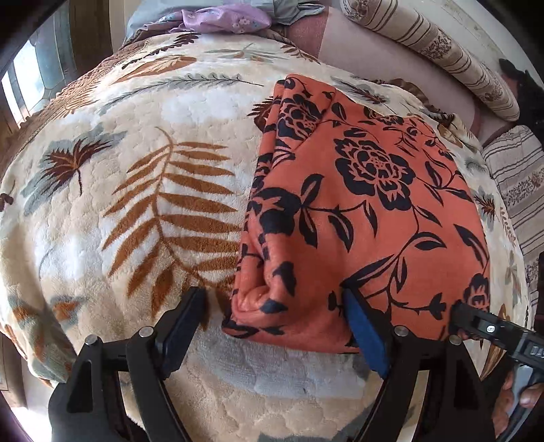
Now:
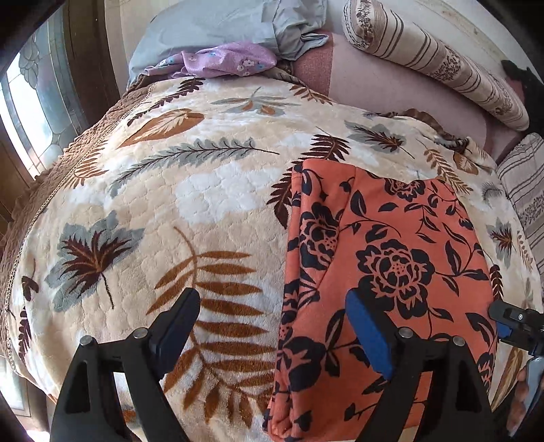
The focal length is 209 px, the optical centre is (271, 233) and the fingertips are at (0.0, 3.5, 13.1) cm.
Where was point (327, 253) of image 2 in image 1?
[305, 130]
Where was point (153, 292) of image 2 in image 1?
[124, 175]
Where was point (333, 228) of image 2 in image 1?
[312, 117]
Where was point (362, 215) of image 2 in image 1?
[342, 119]
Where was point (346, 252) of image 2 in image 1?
[324, 136]
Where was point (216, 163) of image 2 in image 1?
[203, 88]
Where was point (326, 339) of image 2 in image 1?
[302, 194]
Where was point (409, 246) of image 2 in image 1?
[387, 151]
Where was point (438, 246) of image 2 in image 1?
[417, 160]
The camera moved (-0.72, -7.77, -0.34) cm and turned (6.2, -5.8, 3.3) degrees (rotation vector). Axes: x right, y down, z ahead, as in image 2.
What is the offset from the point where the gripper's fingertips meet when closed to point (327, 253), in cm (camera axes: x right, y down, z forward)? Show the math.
Match in image 1: (305, 130)
Lens distortion: too large to triangulate
Estimated depth ≈ 14.6 cm
Right of the camera = (x - centre x) × depth / focal length = (327 - 271) × 14.6 / 209 = 3.9 cm
Down from the camera = (y - centre y) × depth / focal length = (253 - 233) × 14.6 / 209 = 1.4 cm
Offset = (right, down, depth) - fingertips = (3.9, 1.4, 14.6) - (0.0, 3.5, 13.1) = (3.9, -2.1, 1.5) cm
Between the fingers? no
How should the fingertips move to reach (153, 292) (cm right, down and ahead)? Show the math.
Match in image 1: (124, 175)
Lens distortion: too large to triangulate
Estimated depth ≈ 15.7 cm
Right of the camera ≈ -10.4 cm
Down from the camera ≈ 5.2 cm
Offset = (right, down, depth) - fingertips = (-10.4, 5.2, 15.7) - (0.0, 3.5, 13.1) = (-10.4, 1.7, 2.6) cm
Between the fingers? no
